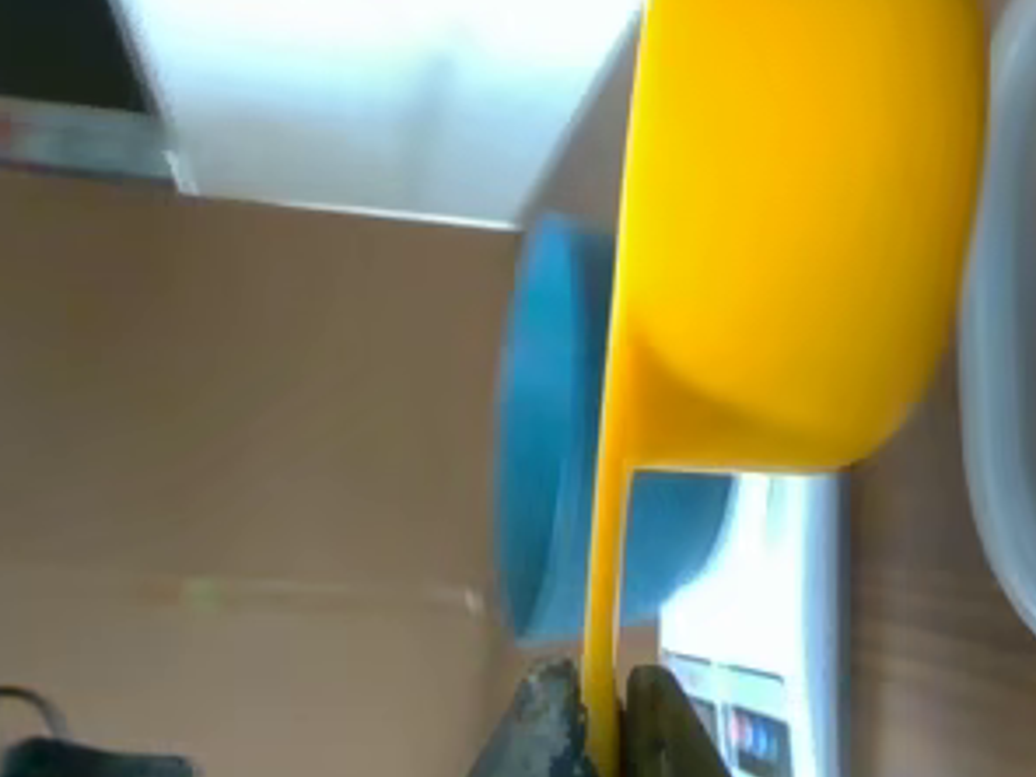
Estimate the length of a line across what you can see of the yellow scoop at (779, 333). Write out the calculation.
True span ≈ 3.0 cm
Edges: (614, 313), (941, 353)
Span in the image = √((941 - 614)² + (353 - 313)²) = 329 px
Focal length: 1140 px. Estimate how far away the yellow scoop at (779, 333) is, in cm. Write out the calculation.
Depth = focal length × true span / span in the image = 1140 × 3.0 / 329 = 10.4 cm
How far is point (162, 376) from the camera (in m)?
1.17
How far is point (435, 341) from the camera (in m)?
1.26
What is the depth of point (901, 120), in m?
0.10
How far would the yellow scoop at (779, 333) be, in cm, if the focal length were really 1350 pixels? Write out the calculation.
Depth = focal length × true span / span in the image = 1350 × 3.0 / 329 = 12.3 cm
